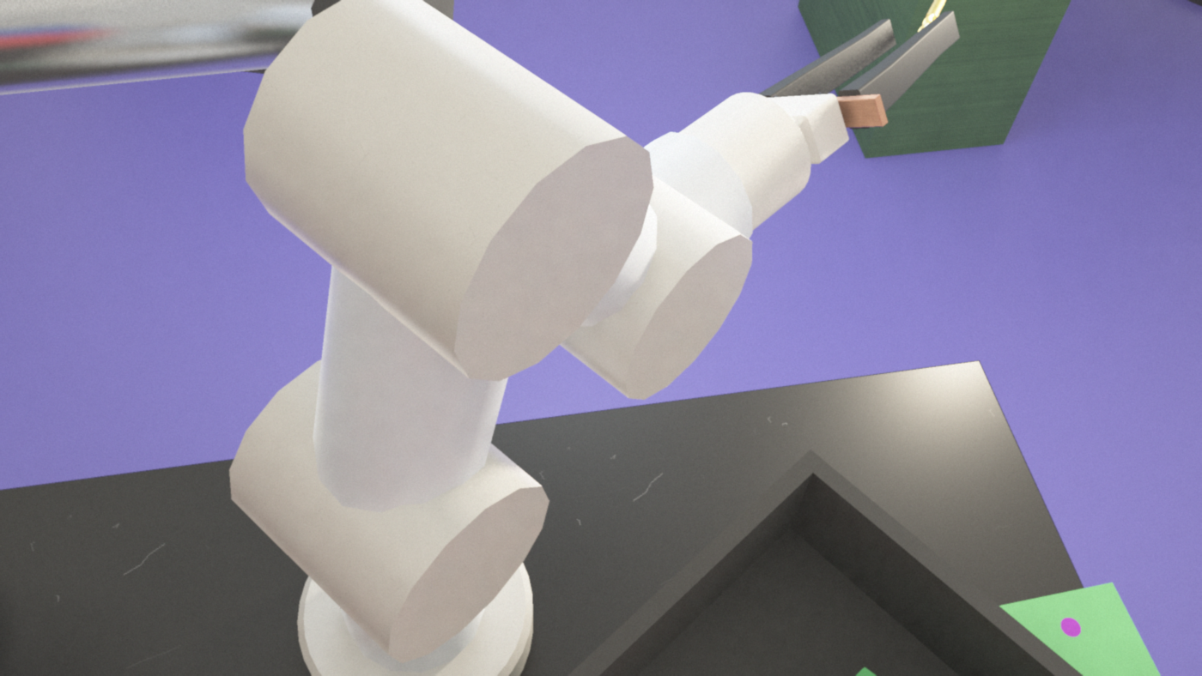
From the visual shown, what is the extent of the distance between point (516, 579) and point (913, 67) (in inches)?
14.99

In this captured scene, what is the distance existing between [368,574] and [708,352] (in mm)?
1121

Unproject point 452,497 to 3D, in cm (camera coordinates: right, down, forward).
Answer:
(-6.2, 6.7, 46.6)

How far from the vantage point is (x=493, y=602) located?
24.60 inches

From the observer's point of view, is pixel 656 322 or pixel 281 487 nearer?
pixel 281 487

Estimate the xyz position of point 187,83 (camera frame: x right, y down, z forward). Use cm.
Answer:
(-68.1, -41.9, 182.1)

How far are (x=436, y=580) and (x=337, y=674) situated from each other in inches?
6.59

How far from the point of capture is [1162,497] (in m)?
1.45

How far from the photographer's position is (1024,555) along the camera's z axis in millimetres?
697

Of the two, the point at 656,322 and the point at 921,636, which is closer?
the point at 656,322

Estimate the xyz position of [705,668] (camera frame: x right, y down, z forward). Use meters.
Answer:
(0.060, 0.192, 0.641)

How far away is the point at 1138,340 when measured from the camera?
5.255 feet

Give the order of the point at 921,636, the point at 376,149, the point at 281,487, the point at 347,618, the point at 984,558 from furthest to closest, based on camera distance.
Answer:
the point at 984,558
the point at 921,636
the point at 347,618
the point at 281,487
the point at 376,149

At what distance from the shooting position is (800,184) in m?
0.62

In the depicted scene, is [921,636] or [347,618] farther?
[921,636]

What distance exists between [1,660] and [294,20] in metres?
0.40

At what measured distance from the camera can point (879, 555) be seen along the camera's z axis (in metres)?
0.64

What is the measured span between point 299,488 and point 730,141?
0.28 meters

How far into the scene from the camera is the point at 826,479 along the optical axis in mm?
636

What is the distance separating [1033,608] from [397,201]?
1.660ft

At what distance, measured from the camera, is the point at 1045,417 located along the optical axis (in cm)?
151.6

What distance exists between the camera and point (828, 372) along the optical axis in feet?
5.06

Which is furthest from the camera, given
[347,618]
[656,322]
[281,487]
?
[347,618]
